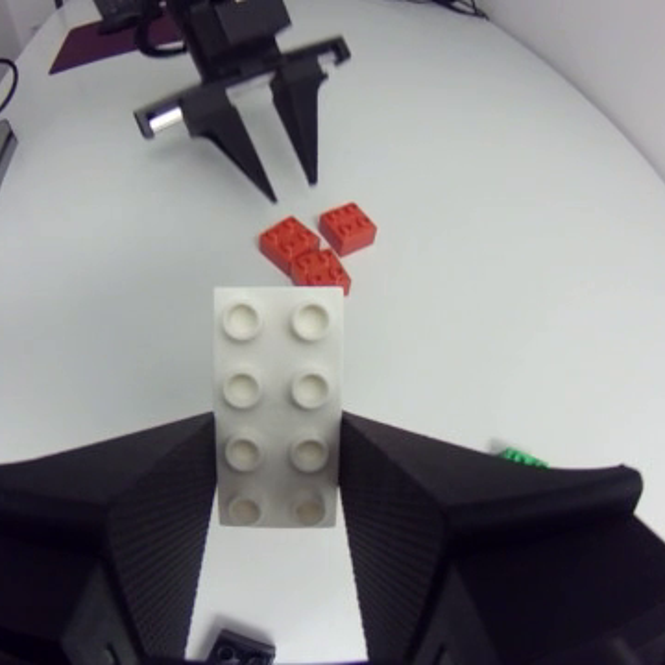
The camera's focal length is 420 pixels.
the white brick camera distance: 105mm
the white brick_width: 33mm
